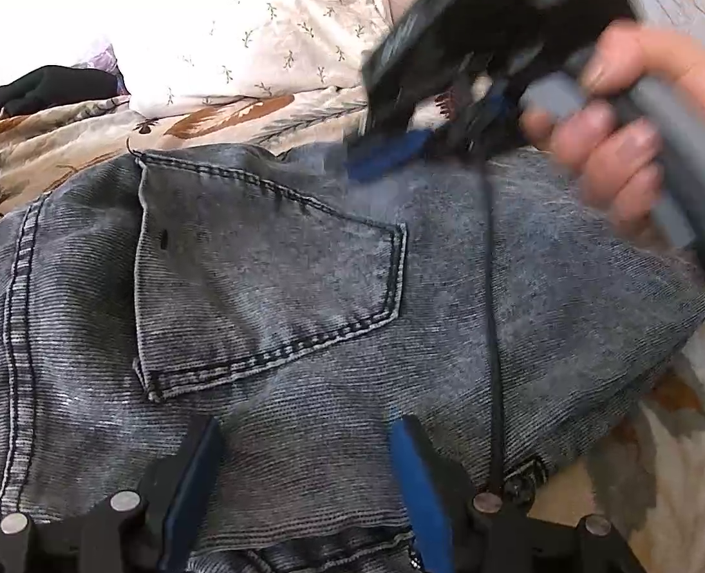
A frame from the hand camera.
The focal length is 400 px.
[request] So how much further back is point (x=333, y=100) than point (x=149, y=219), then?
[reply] 10.8 in
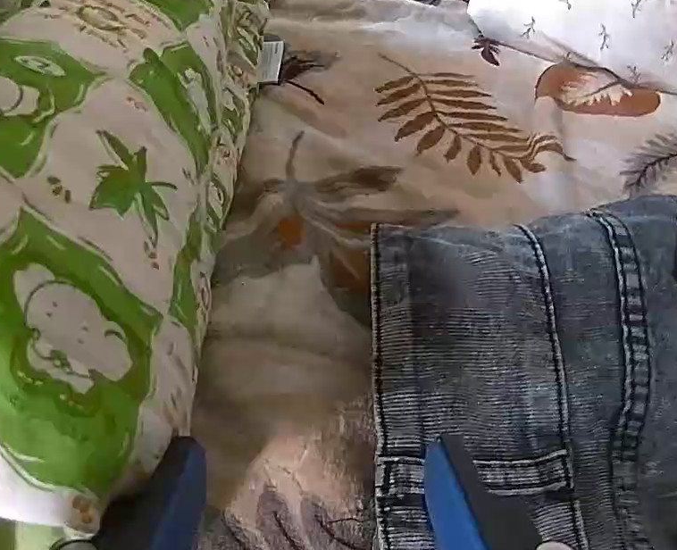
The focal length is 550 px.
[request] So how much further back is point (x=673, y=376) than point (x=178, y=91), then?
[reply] 1.2 in
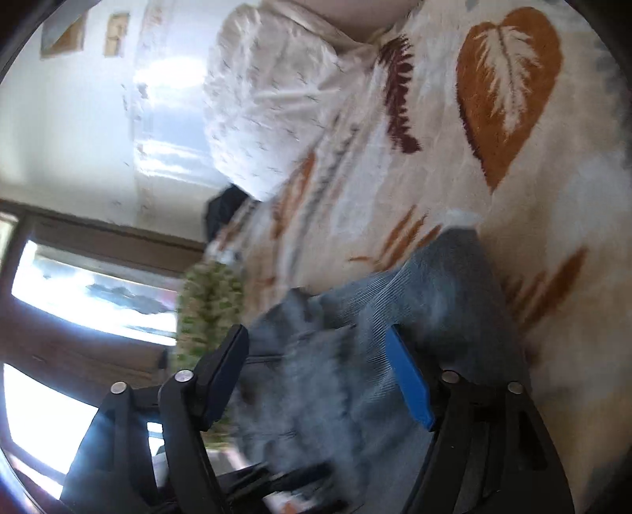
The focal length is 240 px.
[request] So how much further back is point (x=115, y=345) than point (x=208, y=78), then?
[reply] 18.1 in
